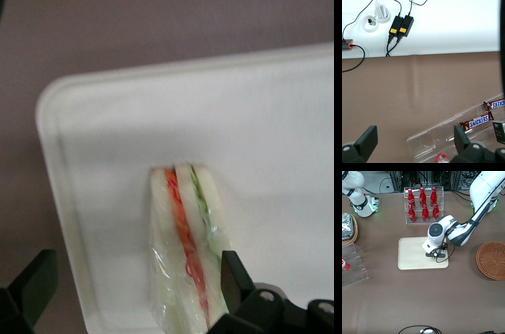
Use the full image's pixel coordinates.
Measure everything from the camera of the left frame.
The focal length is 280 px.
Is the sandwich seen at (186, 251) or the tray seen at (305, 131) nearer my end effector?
The sandwich

